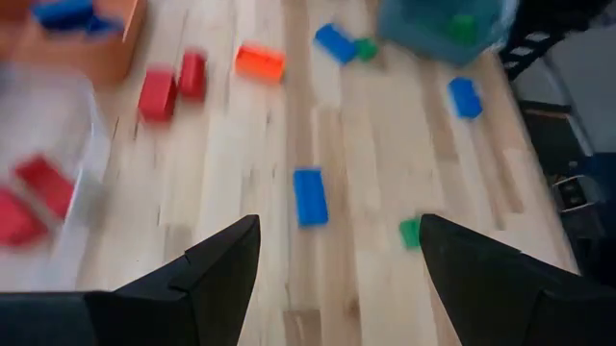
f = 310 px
For my depth test, please say which of the point at (274,220) and the point at (350,159) is the farther object.
Answer: the point at (350,159)
Determine the distance from the point at (503,209) to the blue brick at (310,196). Answer in meters. No need to be exact.
Answer: 0.28 metres
Guess how far the blue brick at (310,196) is from the lens. Answer in meters. No need to be exact.
Answer: 0.35 metres
